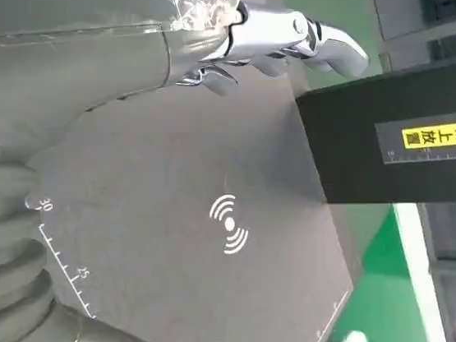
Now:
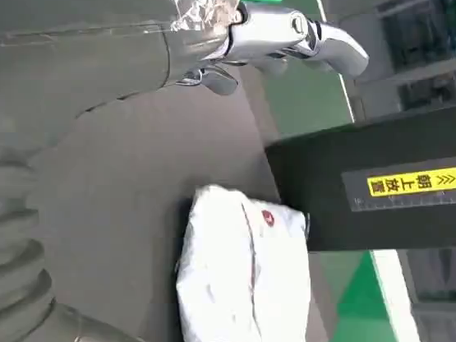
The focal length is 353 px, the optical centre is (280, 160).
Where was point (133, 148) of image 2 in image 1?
[167, 92]
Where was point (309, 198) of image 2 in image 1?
[339, 150]
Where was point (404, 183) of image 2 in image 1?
[442, 135]
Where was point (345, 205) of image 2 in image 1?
[378, 157]
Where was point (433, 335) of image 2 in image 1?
[449, 293]
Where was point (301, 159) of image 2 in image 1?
[333, 109]
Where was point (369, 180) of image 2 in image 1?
[404, 132]
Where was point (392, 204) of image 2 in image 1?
[427, 156]
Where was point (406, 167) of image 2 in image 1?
[444, 118]
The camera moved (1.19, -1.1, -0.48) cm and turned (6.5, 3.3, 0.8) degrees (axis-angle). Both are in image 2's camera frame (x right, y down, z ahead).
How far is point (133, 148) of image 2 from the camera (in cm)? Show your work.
Match in image 1: (167, 92)
Lens distortion: small
Without the rotation = (167, 92) rotated by (-6.5, -3.3, -0.8) degrees = (145, 134)
Disparity in y = 134 - 148 = -14 px
Pixels from centre = 134 - 160 = -26 px
Depth = (focal length · move down - pixels from centre · move ahead) / disparity = (353 · (-1.1) - (-26) · (-0.48)) / (-14) = (-388.3 - 12.48) / (-14) = -400.78 / (-14) = 28.6 cm
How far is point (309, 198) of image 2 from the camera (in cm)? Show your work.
Match in image 1: (339, 150)
Lens distortion: small
Without the rotation = (339, 150) rotated by (-6.5, -3.3, -0.8) degrees = (319, 189)
Disparity in x = 319 - 309 = 10 px
Pixels from centre = 319 - 280 = 39 px
Depth = (focal length · move right - pixels from centre · move ahead) / disparity = (353 · 1.19 - 39 · (-0.48)) / 10 = (420.07 - (-18.72)) / 10 = 438.79 / 10 = 43.9 cm
